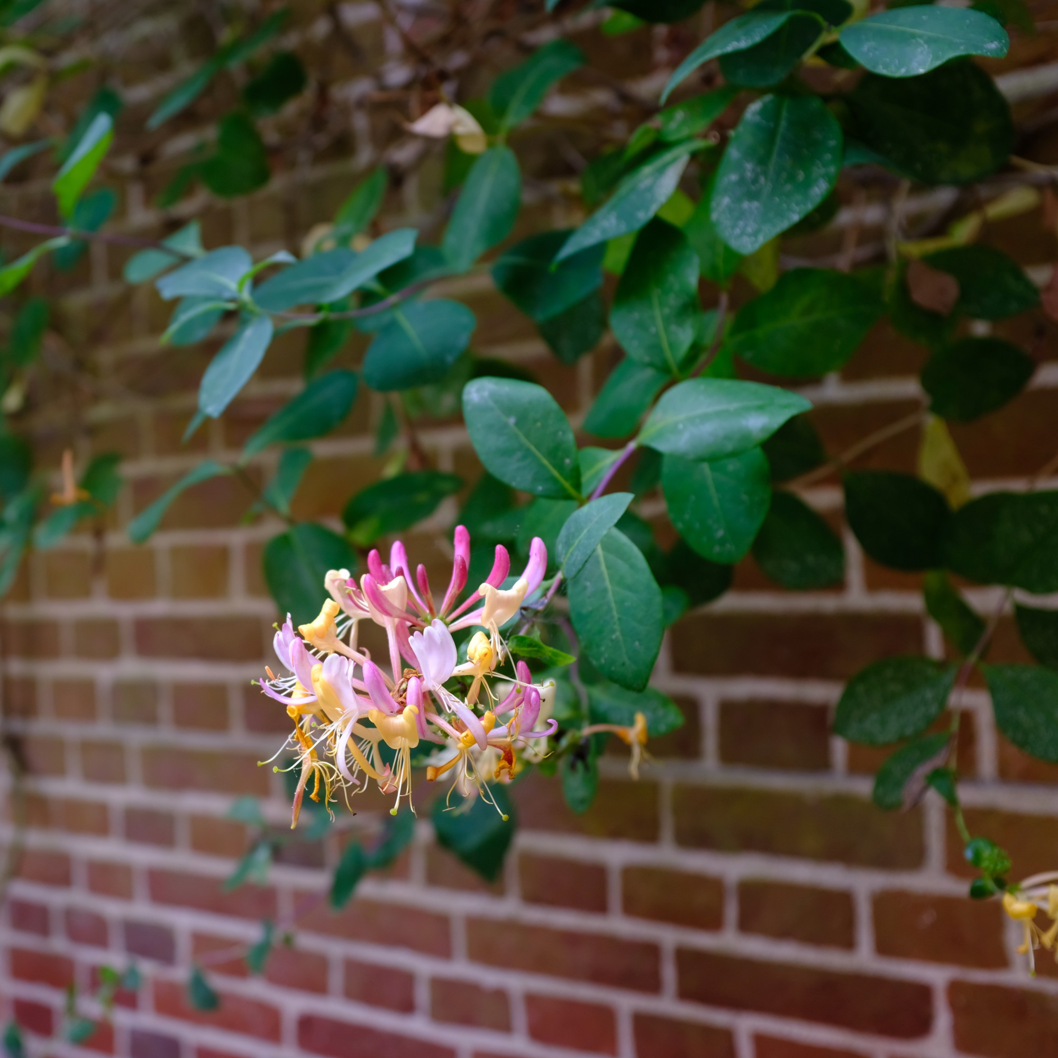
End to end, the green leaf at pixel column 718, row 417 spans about 54 mm.
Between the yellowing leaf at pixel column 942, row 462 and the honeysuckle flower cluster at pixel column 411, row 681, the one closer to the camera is the honeysuckle flower cluster.
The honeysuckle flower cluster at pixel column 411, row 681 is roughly 94 mm across.
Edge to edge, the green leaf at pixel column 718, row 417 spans 25 mm.
